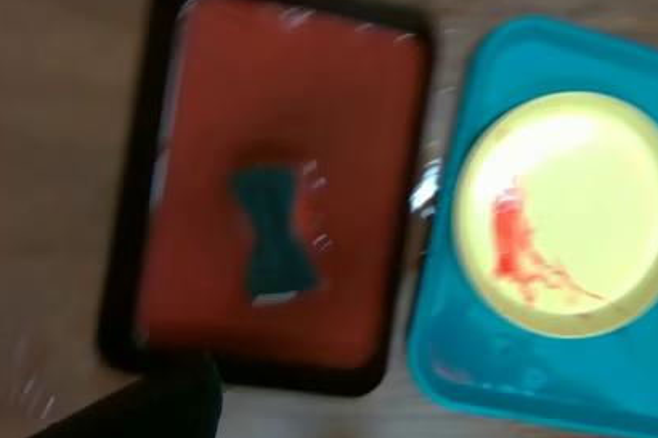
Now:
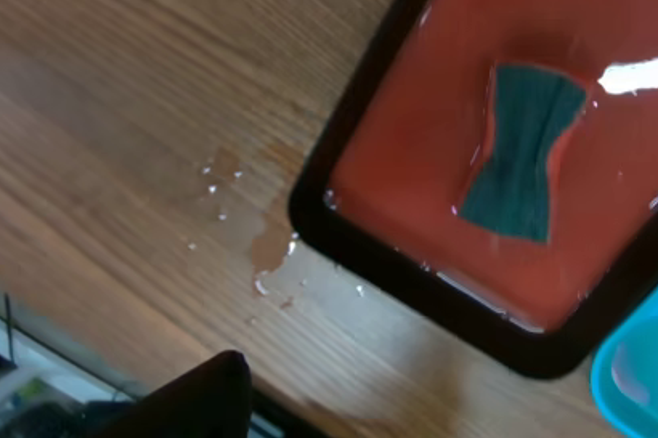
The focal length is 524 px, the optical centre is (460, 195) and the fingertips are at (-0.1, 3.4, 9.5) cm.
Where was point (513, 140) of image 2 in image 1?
[259, 223]
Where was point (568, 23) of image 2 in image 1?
[268, 129]
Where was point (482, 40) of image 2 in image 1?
[213, 164]
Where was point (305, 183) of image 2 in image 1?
[109, 326]
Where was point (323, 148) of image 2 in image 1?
[112, 297]
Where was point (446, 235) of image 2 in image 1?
[252, 320]
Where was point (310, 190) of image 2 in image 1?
[118, 333]
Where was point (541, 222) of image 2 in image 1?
[310, 271]
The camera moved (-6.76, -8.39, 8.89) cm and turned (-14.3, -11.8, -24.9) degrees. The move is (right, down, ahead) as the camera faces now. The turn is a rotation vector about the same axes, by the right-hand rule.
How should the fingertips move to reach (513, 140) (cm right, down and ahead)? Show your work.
Same point in image 1: (259, 223)
Lens distortion: small
Corrected for the turn = (259, 223) rotated by (14.3, 11.8, 24.9) degrees = (402, 33)
Parallax in x = 402 − 513 = -111 px
Pixels from centre = 402 − 460 = -58 px
Depth = (focal length × move right − pixels from centre × move ahead) / parallax = (524 × (-6.76) − (-58) × 8.89) / (-111) = (-3542.24 − (-515.62)) / (-111) = -3026.62 / (-111) = 27.3 cm
Right of the camera = (x − centre x) × depth / focal length = (513 − 460) × 27.3 / 524 = 2.8 cm
Down from the camera = (y − centre y) × depth / focal length = (140 − 195) × 27.3 / 524 = -2.9 cm
Offset = (right, down, depth) − fingertips = (2.8, -2.9, 27.3) − (-0.1, 3.4, 9.5) = (2.9, -6.3, 17.8) cm
Between the fingers? no
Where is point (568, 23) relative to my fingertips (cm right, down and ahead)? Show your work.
Same point in image 1: (268, 129)
Lens distortion: small
Corrected for the turn = (268, 129) rotated by (14.3, 11.8, 24.9) degrees = (445, -57)
Parallax in x = 445 − 568 = -123 px
Pixels from centre = 445 − 460 = -15 px
Depth = (focal length × move right − pixels from centre × move ahead) / parallax = (524 × (-6.76) − (-15) × 8.89) / (-123) = (-3542.24 − (-133.35)) / (-123) = -3408.89 / (-123) = 27.7 cm
Right of the camera = (x − centre x) × depth / focal length = (568 − 460) × 27.7 / 524 = 5.7 cm
Down from the camera = (y − centre y) × depth / focal length = (23 − 195) × 27.7 / 524 = -9.1 cm
Offset = (right, down, depth) − fingertips = (5.7, -9.1, 27.7) − (-0.1, 3.4, 9.5) = (5.8, -12.5, 18.2) cm
Between the fingers? no
